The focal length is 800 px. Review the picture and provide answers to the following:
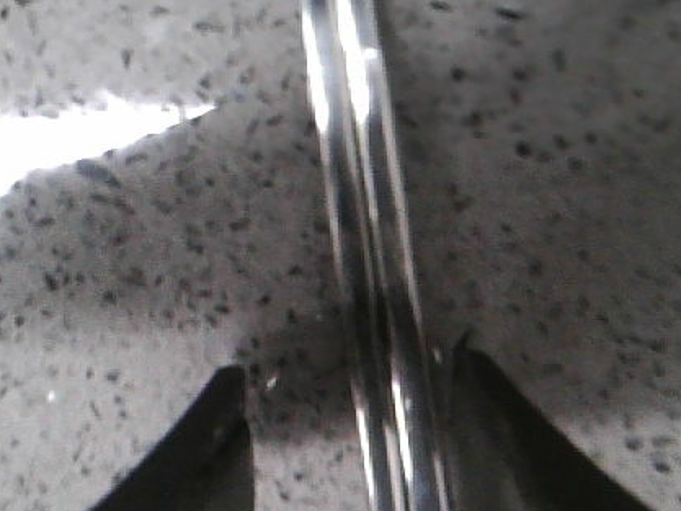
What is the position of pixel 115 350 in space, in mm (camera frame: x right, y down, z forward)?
(-35, 15, 126)

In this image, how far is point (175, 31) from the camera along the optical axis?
4.24 inches

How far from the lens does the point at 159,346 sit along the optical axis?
0.13 meters

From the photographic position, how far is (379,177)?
116mm

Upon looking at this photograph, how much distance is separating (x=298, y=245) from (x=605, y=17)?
5.4cm

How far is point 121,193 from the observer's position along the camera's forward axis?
0.12 meters

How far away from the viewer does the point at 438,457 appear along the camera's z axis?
13.4 cm

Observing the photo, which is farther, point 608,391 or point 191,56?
point 608,391

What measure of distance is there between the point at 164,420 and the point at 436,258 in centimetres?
5.1

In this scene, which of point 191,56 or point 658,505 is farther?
point 658,505

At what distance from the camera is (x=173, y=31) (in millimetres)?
108

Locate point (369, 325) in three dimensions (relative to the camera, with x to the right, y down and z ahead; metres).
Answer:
(0.005, 0.011, 0.125)

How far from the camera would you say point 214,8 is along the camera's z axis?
0.350 ft

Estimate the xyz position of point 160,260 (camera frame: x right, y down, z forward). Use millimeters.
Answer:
(-27, 1, 121)

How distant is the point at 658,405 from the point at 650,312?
0.67 inches

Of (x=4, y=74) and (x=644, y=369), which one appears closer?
(x=4, y=74)

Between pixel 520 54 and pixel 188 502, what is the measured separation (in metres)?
0.07

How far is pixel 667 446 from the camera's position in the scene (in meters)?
0.14

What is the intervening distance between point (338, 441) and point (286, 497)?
1.4cm

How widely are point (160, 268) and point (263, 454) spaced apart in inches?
1.44

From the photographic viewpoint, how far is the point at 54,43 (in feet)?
0.35
